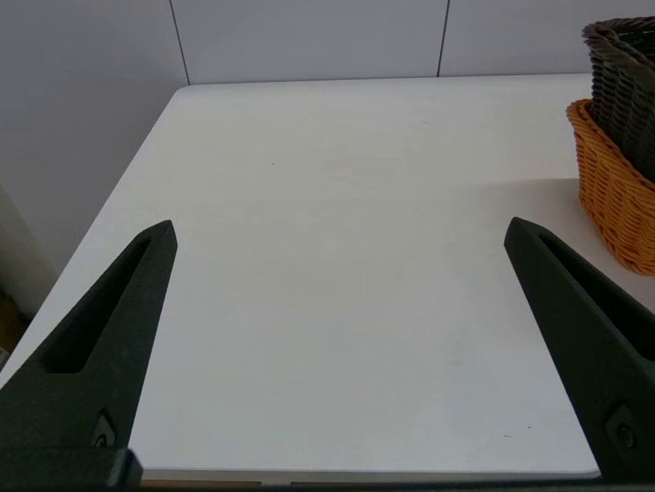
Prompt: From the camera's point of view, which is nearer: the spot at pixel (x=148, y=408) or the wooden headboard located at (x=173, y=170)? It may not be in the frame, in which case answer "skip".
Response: skip

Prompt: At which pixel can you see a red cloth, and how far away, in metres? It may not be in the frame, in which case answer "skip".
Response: skip

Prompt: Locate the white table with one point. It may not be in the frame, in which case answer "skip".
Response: (x=315, y=273)

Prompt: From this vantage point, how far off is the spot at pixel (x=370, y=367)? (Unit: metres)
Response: about 0.315m

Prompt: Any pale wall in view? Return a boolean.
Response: true

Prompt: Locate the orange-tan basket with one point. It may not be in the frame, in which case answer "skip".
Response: (x=635, y=212)

